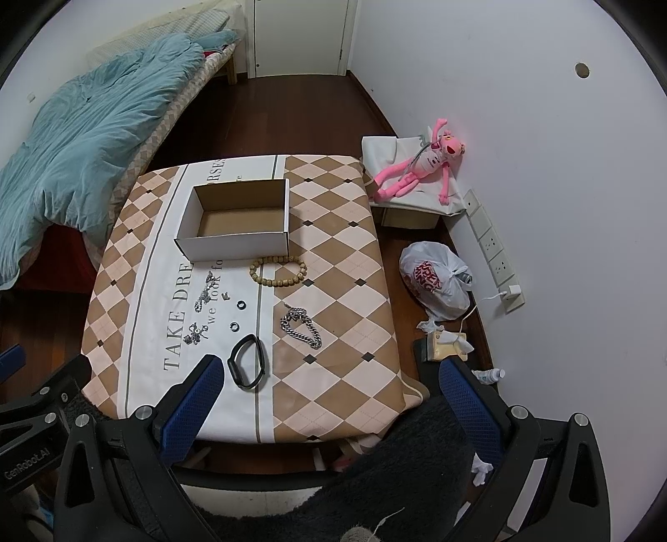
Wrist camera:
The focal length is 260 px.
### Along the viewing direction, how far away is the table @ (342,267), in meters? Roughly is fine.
0.42 meters.

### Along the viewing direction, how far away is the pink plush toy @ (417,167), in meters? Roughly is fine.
0.87 meters.

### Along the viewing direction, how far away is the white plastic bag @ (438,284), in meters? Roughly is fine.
0.74 meters.

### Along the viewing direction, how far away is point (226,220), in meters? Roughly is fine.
0.44 meters.

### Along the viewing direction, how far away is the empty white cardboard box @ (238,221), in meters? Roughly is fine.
0.44 meters.

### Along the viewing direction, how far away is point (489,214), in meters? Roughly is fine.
0.70 meters.

